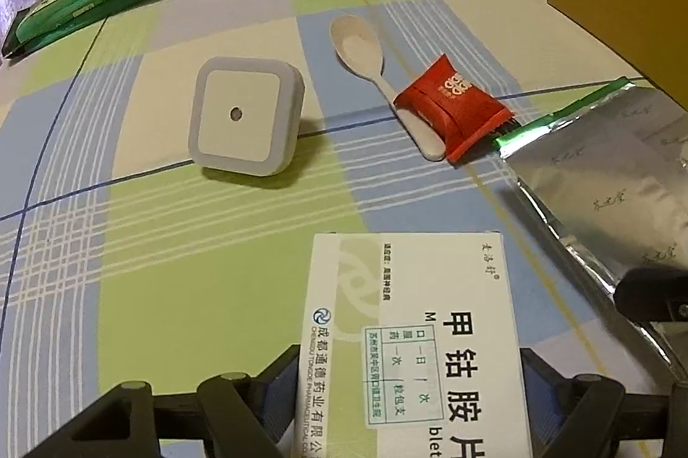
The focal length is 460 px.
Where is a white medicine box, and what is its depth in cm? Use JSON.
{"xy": [411, 344], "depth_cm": 14.2}
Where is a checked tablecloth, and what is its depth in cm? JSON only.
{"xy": [108, 251], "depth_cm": 21.6}
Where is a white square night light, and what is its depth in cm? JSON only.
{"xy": [241, 121], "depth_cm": 23.7}
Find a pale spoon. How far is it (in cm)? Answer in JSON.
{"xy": [358, 44], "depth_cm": 32.8}
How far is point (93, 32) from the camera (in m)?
0.375
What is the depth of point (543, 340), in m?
0.198
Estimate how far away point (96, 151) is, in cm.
26.3
